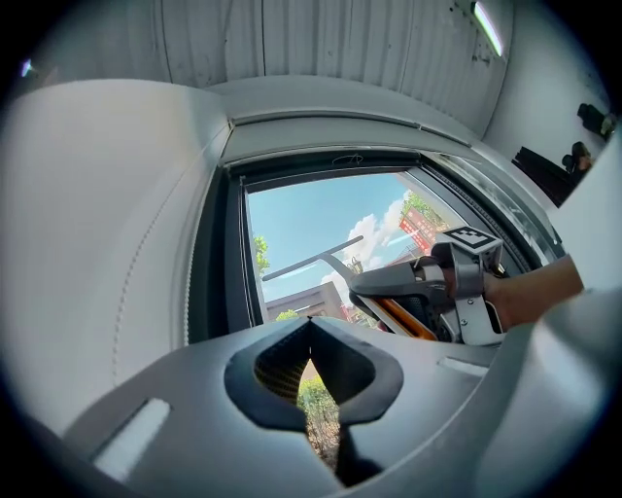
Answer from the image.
**Any idea how far the point at (399, 266) is from the point at (189, 339) in centimeters?**
23.8 centimeters

**Need the closer of the point at (243, 257) and the point at (189, 339) to the camera.**
the point at (189, 339)

**What's the depth to the point at (266, 113) in centimeters?**
72.6 centimeters

**Compute the depth of the point at (390, 279) in camera coordinates. (Unit: centimeters)**
14.0 centimeters

**Quick one: depth of the point at (399, 266) in centimeters?**
14.1 centimeters

**How far is the point at (384, 296) from where the picture was taken in centimeters?**
14.1 centimeters

**Need depth of the point at (396, 291) from the camera. (Unit: centimeters)**
13.3 centimeters

